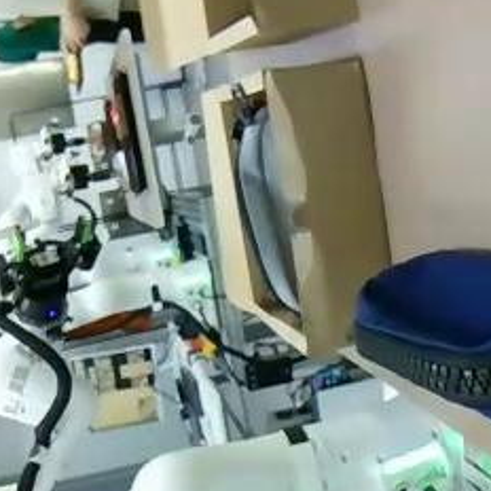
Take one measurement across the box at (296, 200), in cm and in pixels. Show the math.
True span: about 23.8 cm
Endpoints: (280, 70), (316, 354)
Span in the image = sqrt((316 - 280)^2 + (354 - 70)^2) = 286 px
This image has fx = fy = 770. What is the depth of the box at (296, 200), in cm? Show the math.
Depth = focal length * true span / span in the image = 770 * 23.8 / 286 = 64.1 cm
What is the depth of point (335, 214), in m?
0.623
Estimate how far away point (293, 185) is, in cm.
61.9
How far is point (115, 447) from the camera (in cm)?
557.9
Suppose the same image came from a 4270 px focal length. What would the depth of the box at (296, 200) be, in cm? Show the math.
Depth = focal length * true span / span in the image = 4270 * 23.8 / 286 = 355.3 cm
